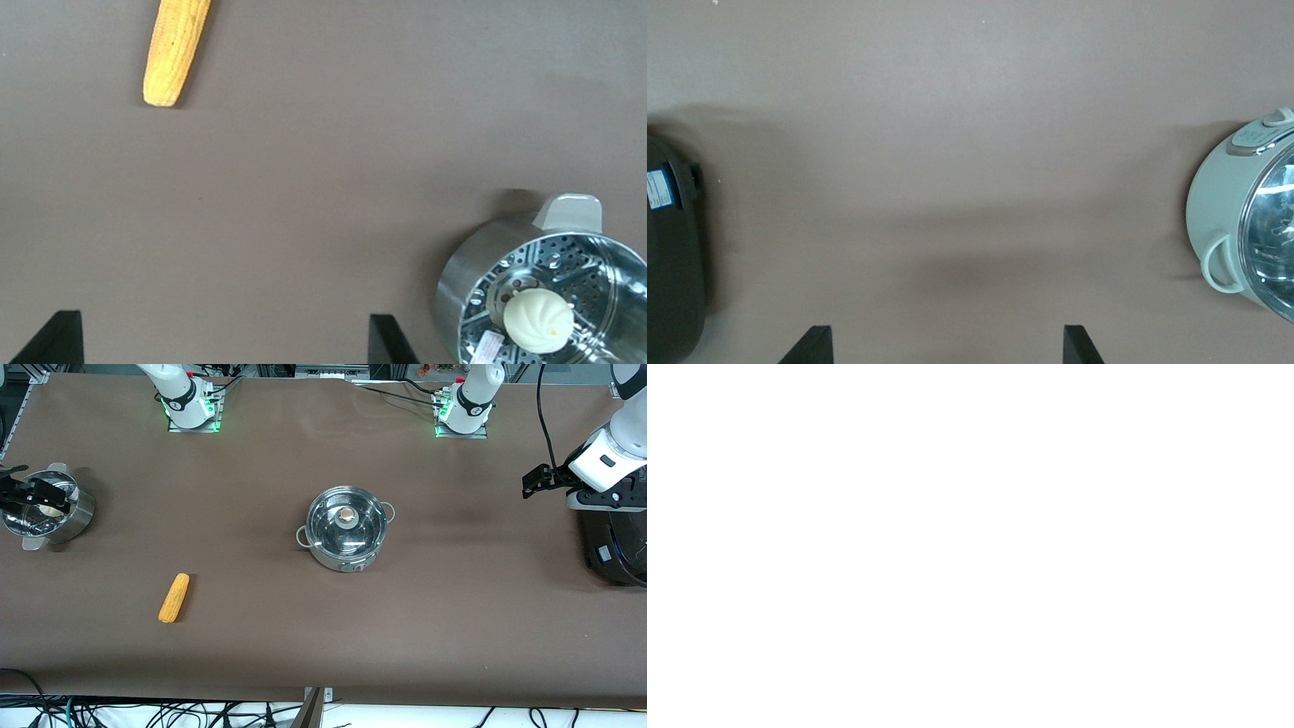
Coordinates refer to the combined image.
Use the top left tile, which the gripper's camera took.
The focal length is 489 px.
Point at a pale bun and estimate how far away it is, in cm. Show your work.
Location: (538, 319)
Edges: (523, 349), (553, 291)
Apparent span = sqrt((553 - 523)^2 + (349 - 291)^2) = 65 px
True span: about 8.0 cm
Distance = focal length * true span / apparent span = 489 * 8.0 / 65 = 60.2 cm
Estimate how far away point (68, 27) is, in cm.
55.9
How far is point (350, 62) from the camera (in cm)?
57.1
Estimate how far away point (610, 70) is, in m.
0.58
